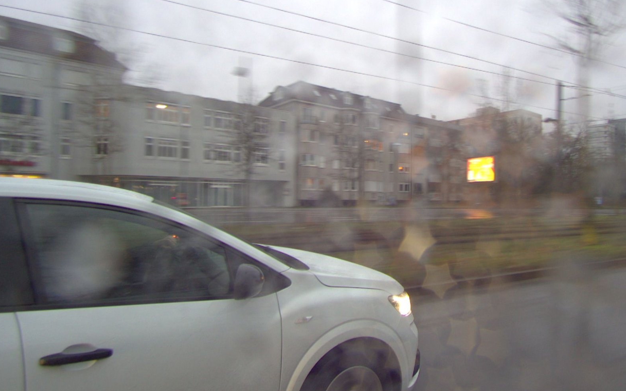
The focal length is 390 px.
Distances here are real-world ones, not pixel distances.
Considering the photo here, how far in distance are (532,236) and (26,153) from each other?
4136 cm

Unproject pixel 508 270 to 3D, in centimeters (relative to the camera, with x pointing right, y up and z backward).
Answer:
(337, -123, -657)

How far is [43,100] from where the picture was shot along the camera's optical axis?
123ft

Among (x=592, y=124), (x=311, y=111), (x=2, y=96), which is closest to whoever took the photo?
(x=592, y=124)

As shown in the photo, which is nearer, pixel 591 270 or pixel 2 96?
pixel 591 270

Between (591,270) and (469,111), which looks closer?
(591,270)

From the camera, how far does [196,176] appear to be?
1603 inches

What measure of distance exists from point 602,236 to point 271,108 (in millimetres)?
38185

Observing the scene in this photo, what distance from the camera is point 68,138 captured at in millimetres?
38663

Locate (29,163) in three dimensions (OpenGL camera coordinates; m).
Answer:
(-25.55, 2.79, -36.94)

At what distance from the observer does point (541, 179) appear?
48597 millimetres

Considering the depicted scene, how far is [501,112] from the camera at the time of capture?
71.7 feet

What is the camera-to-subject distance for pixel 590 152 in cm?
907

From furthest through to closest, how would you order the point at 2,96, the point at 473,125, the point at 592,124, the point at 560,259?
1. the point at 473,125
2. the point at 2,96
3. the point at 592,124
4. the point at 560,259

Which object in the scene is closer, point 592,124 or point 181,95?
point 592,124

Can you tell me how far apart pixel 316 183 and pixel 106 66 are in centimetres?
4602

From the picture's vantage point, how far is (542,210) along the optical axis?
22.0 meters

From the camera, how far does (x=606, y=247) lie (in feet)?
27.4

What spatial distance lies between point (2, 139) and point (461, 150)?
53616mm

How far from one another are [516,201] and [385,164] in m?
19.7

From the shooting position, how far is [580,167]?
9207mm

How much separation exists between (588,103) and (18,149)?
1789 inches

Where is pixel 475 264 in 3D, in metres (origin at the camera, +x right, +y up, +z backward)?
(2.84, -1.17, -6.67)
